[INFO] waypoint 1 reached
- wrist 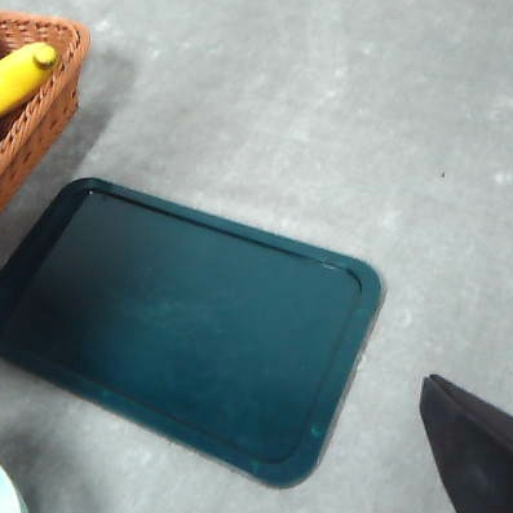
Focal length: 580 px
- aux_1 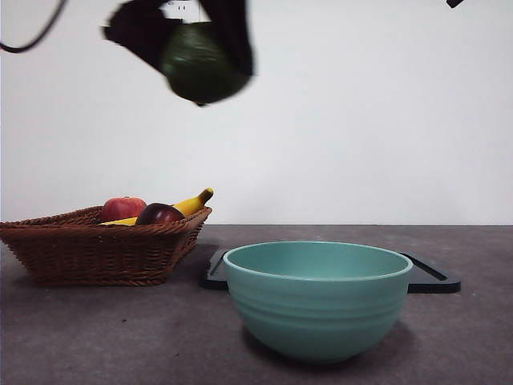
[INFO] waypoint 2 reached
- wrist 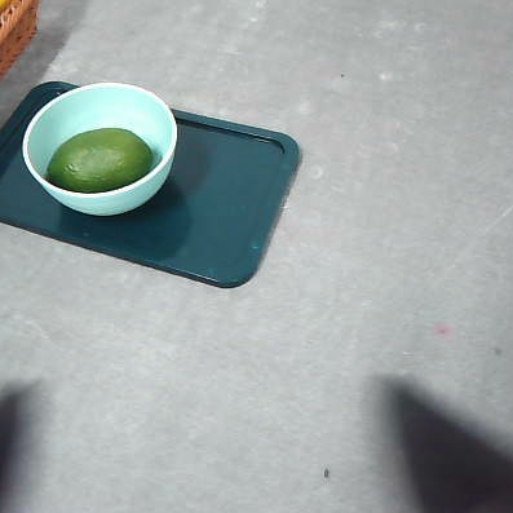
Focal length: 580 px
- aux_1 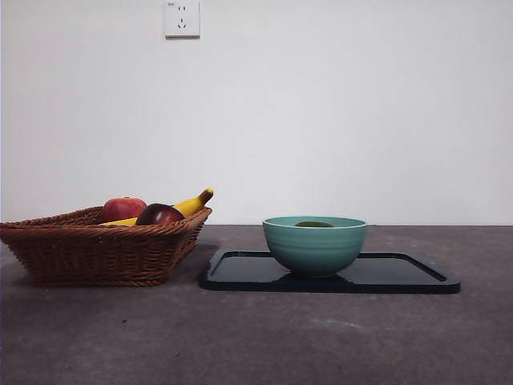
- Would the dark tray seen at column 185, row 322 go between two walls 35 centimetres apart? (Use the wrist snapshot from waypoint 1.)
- Yes
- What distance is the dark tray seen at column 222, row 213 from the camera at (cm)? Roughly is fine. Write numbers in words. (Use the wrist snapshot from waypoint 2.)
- Forty-eight centimetres
